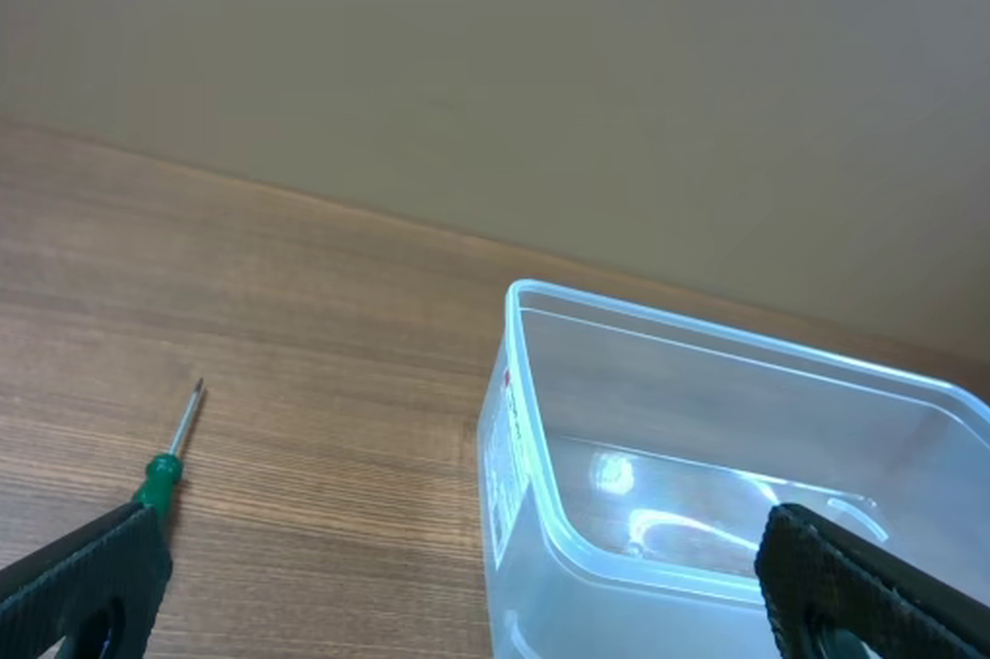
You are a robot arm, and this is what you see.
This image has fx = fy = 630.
Q1. what is distance of the screwdriver at (163, 473) to the camera
(Unit: cm) Leave out the unit.
A1. 27.5

Q2. What's the distance between the gripper's fingertips and the container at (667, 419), in cm? Leave out the unit.
A2. 31.5

Q3. Where's the screwdriver at (163, 473) relative to the claw, left or right?
A3. left

